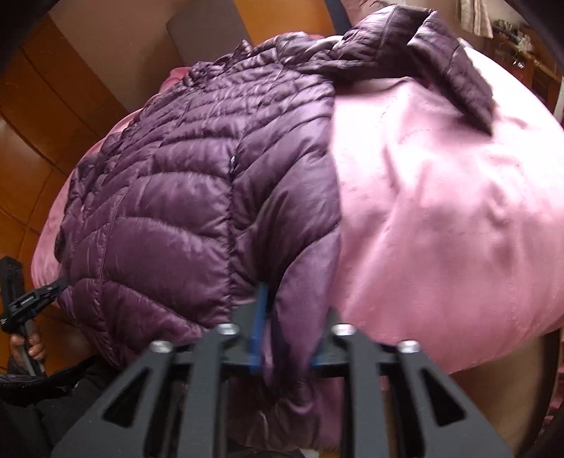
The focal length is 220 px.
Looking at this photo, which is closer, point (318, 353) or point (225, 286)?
point (318, 353)

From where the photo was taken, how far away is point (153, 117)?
32.0cm

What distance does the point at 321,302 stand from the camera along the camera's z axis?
0.090 metres

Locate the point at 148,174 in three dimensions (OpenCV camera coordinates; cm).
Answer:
(-14.0, -6.6, 19.2)

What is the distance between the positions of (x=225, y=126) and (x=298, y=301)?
19.3 cm

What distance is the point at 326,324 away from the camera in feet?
0.279

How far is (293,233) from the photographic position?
11.3 centimetres

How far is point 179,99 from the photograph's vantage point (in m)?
0.319

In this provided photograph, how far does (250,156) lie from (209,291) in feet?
0.353

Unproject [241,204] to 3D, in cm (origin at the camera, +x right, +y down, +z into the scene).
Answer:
(-2.8, -2.3, 15.0)

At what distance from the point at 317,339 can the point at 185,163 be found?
0.184 m

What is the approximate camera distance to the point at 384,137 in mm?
140

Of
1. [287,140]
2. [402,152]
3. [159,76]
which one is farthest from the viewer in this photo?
[159,76]

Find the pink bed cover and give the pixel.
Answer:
(441, 211)

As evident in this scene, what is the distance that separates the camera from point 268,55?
262mm

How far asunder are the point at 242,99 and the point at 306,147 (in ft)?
0.498

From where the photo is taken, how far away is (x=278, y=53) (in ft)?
0.833

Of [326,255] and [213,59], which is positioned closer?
[326,255]
